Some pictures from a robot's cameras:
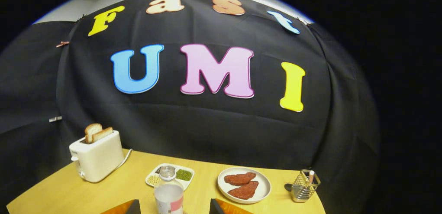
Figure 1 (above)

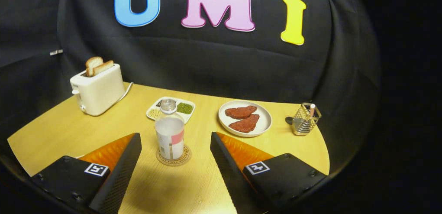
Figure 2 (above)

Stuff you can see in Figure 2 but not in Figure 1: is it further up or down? down
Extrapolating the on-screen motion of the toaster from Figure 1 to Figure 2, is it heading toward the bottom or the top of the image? the top
